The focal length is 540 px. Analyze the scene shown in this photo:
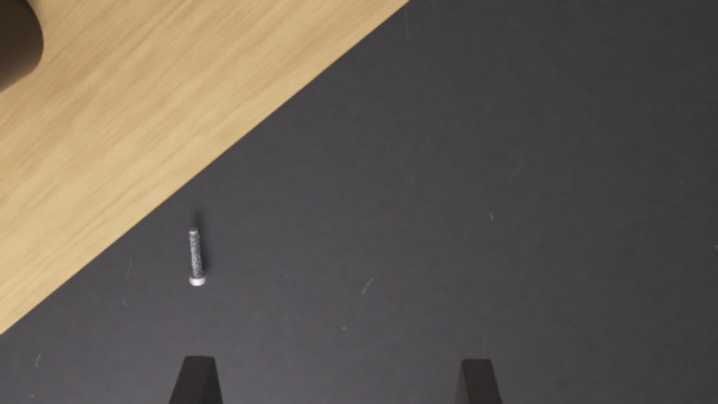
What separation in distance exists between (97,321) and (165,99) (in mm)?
132

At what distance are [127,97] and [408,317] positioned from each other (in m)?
0.166

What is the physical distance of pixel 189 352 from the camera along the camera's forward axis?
0.287 metres

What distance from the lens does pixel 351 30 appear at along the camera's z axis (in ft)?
0.648

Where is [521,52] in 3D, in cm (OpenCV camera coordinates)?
(6.1, -5.7, 20.3)

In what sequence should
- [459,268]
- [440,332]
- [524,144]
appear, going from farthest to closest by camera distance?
[440,332]
[459,268]
[524,144]

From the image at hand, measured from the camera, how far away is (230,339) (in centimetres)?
28.2

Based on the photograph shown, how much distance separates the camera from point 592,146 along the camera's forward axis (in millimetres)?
225

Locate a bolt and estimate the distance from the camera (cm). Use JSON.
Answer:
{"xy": [198, 271], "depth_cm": 25.0}

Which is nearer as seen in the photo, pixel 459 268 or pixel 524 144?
pixel 524 144

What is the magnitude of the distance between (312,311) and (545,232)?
0.119 m

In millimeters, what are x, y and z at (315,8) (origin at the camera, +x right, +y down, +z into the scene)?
(-15, -69, 193)

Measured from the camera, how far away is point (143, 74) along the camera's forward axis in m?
0.205

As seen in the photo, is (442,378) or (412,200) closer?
(412,200)

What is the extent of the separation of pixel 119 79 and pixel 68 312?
133mm

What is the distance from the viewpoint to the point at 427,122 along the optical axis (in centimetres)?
21.8

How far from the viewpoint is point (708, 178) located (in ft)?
0.767

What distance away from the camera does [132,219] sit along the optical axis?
0.240m
